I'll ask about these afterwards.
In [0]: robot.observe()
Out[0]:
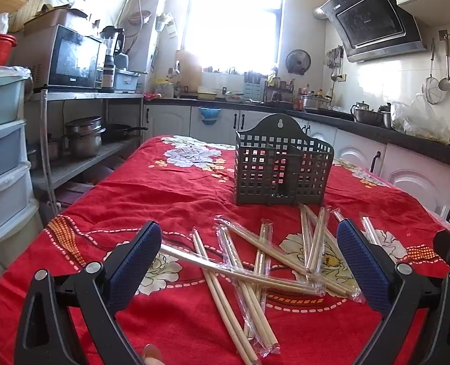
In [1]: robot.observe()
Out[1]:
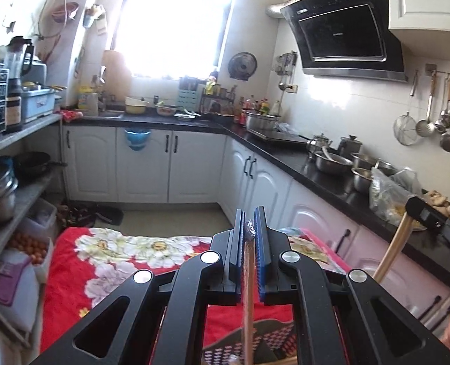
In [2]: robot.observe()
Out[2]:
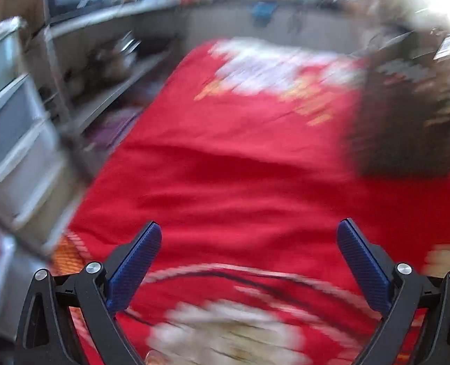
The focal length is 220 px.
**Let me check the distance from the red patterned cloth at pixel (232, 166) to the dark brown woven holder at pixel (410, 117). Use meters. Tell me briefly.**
Approximately 0.19 m.

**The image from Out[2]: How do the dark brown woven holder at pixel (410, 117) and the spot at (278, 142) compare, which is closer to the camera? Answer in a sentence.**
The dark brown woven holder at pixel (410, 117) is closer to the camera.

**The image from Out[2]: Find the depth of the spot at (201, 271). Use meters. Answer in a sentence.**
It's 0.15 m away.

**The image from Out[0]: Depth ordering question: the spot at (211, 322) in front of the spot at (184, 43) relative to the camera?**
yes

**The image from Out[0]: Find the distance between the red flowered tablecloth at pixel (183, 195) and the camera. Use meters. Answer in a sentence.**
I'd say 0.38 m.

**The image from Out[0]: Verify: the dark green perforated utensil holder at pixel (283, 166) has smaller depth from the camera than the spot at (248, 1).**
yes

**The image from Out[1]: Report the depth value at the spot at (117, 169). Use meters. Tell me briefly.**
1.42 m, roughly.

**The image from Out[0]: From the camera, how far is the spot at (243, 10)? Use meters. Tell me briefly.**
Around 1.90 m.

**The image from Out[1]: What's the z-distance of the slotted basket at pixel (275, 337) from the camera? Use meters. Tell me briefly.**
Roughly 0.27 m from the viewpoint.

